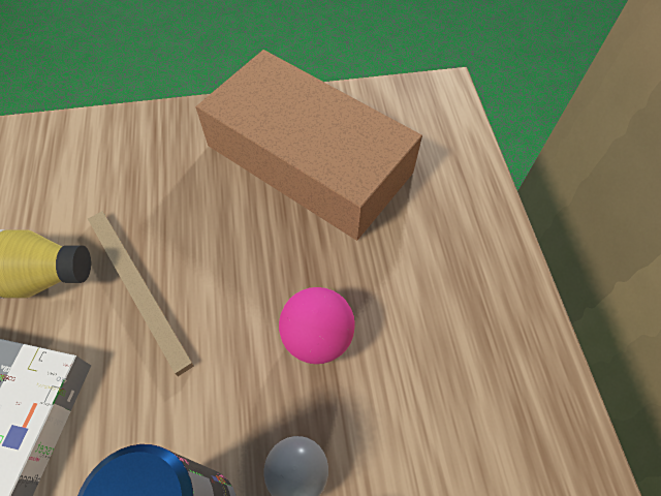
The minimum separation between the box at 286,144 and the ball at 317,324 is 0.066 metres.
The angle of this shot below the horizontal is 61 degrees.
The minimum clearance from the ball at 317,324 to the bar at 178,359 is 0.071 metres.
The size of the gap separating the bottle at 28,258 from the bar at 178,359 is 0.014 metres.
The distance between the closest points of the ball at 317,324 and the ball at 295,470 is 0.050 metres.
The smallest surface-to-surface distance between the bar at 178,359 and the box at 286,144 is 0.116 metres.
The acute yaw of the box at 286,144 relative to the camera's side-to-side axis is 37 degrees.
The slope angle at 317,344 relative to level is 49 degrees.
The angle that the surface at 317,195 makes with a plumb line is 0 degrees.
